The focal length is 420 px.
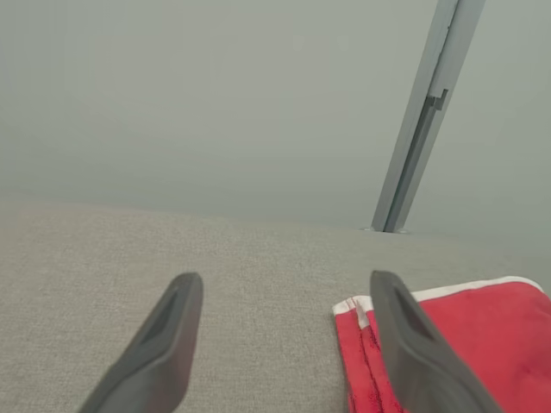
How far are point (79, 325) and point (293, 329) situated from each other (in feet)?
0.445

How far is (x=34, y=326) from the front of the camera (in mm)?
254

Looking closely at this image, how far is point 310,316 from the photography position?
298 millimetres

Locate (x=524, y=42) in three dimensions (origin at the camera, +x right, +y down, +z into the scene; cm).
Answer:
(40.2, -26.5, 69.7)

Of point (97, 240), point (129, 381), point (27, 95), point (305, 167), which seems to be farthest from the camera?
point (305, 167)

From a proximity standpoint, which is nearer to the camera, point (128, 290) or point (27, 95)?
point (128, 290)

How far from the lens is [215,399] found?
0.723 ft

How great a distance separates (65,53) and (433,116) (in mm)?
574

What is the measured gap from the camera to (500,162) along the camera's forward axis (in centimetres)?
78.1

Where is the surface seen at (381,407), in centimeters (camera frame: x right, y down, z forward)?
(5.4, 10.2, 20.5)

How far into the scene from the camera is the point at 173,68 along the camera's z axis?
640 mm

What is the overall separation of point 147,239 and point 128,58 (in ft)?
1.163

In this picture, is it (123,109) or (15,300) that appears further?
(123,109)

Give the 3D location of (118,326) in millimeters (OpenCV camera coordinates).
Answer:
(-99, 75, 262)

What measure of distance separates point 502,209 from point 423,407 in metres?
0.863

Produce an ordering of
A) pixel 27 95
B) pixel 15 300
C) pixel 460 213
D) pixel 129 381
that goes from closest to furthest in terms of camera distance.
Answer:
pixel 129 381 < pixel 15 300 < pixel 27 95 < pixel 460 213

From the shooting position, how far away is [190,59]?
0.640m

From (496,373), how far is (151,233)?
0.970 ft

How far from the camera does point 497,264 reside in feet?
1.432

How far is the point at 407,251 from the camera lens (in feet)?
1.417

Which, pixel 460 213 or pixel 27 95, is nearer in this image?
pixel 27 95

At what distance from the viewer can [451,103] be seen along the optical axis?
731mm

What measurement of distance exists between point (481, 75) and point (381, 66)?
0.583ft
